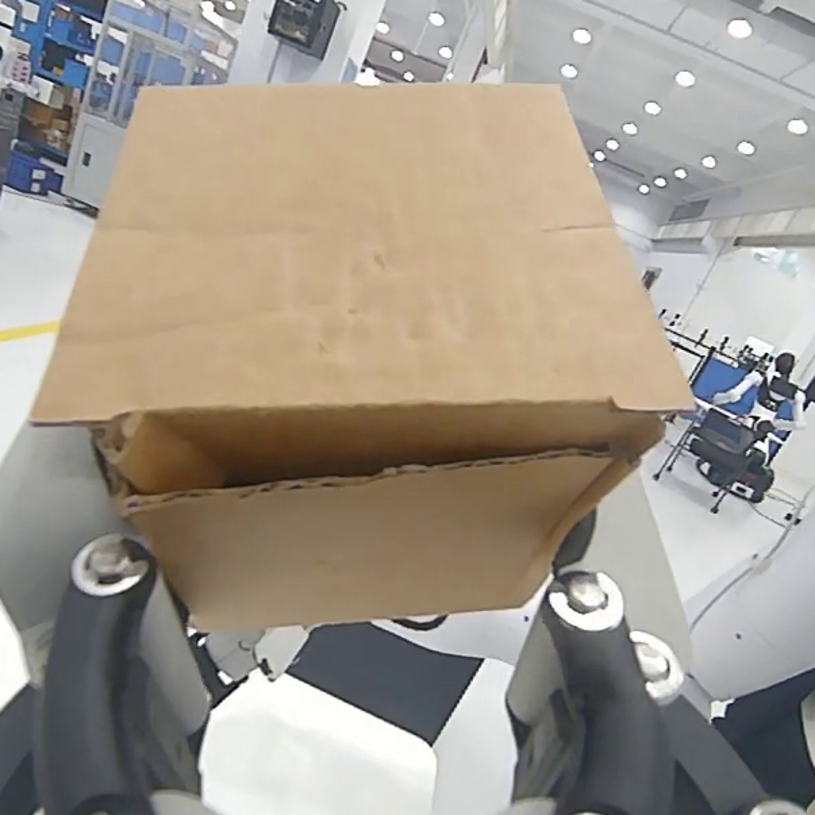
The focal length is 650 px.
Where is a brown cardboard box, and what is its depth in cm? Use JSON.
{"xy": [358, 345], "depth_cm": 8.6}
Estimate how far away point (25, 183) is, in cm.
587.1
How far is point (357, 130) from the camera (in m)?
0.11
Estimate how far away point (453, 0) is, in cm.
712.9
